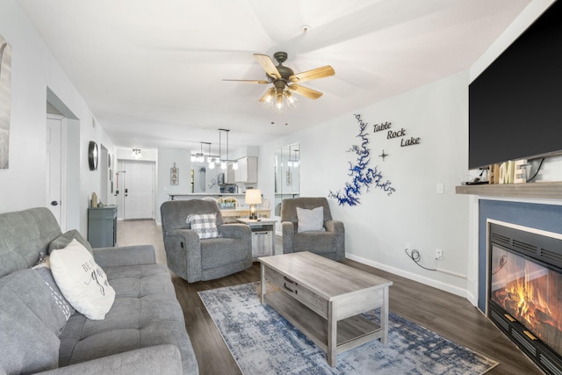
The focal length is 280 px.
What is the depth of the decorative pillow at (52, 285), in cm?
133.5
